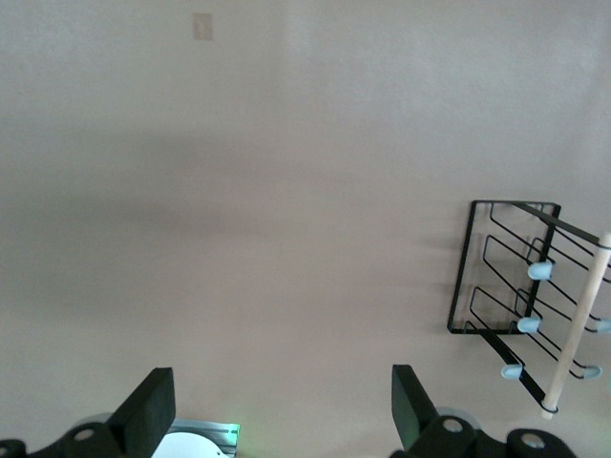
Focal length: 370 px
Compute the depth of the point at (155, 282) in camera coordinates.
57.1 centimeters

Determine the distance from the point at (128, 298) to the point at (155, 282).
5.3 centimeters

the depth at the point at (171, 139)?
49.8 centimeters

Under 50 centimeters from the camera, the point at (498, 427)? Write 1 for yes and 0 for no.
0

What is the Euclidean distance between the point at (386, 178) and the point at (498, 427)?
54.4 centimeters

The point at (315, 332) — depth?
61.2 centimeters

